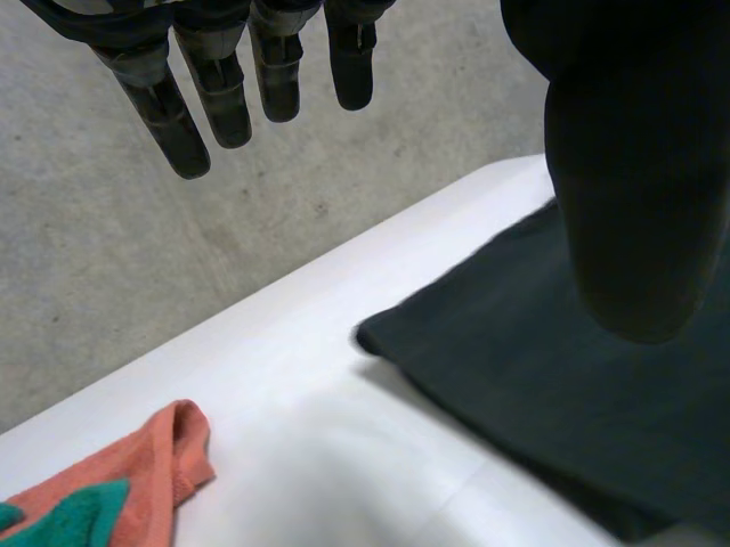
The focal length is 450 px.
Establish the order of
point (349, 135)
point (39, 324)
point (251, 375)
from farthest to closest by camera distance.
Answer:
1. point (349, 135)
2. point (39, 324)
3. point (251, 375)

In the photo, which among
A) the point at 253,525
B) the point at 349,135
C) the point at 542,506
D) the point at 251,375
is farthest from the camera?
the point at 349,135

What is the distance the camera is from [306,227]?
76.9 centimetres

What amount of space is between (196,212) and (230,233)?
5.9cm

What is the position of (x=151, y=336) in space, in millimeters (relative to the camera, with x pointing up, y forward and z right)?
(-86, 647, -312)

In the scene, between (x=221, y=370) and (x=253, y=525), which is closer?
(x=253, y=525)

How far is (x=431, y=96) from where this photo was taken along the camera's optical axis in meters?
0.895

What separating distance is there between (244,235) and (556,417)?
1.864 feet

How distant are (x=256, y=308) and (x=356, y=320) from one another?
0.758 ft

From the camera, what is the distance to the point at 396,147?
859mm

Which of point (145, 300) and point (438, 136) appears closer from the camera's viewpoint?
point (145, 300)

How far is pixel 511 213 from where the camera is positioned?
60.4cm

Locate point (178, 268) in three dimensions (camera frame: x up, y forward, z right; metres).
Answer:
(0.013, 0.660, -0.277)

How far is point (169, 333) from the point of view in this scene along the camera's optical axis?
660 millimetres

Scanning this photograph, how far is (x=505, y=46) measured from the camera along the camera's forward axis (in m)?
1.002

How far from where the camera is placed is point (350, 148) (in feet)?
2.639

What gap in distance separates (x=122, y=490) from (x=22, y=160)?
0.464 meters

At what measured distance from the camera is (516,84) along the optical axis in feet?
3.384

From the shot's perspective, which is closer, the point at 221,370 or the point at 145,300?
the point at 221,370

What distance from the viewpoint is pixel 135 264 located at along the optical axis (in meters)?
0.627

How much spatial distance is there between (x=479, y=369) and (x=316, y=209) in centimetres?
52.9

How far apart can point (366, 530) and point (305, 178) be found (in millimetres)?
618

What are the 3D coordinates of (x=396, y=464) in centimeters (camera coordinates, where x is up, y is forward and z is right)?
(-11.0, 26.3, 1.8)
